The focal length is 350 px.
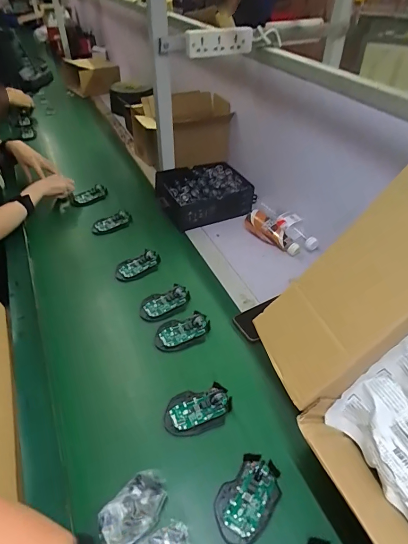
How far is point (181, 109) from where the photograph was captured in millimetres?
1146

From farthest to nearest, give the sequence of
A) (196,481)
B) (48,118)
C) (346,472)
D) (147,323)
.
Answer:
(48,118) → (147,323) → (196,481) → (346,472)

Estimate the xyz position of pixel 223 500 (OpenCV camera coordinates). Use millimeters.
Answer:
(28, 323, 500)

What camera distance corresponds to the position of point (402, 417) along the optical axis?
0.45 meters

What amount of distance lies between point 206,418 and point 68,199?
792mm

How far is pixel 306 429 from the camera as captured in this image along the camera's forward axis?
1.464ft

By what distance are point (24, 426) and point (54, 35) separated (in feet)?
7.24

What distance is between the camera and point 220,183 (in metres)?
1.00

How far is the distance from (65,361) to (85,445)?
15.5 cm

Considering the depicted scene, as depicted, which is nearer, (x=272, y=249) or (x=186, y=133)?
(x=272, y=249)

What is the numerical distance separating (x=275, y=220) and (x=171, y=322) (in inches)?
15.49

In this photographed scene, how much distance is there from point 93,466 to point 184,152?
870 mm

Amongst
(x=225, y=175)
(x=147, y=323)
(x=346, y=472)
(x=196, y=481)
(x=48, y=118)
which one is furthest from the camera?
(x=48, y=118)

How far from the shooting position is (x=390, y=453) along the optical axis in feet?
1.45

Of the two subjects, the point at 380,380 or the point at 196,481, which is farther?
the point at 196,481

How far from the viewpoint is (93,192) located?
1.09 meters

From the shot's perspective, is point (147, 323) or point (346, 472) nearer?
point (346, 472)

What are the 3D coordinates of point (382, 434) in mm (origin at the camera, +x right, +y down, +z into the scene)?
(228, 208, 455)

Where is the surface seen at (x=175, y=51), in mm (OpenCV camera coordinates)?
(-64, -503, 808)

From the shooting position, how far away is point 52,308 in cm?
78.2

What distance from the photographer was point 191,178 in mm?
1041

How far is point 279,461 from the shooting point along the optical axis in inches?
23.80

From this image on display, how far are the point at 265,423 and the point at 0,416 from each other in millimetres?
557
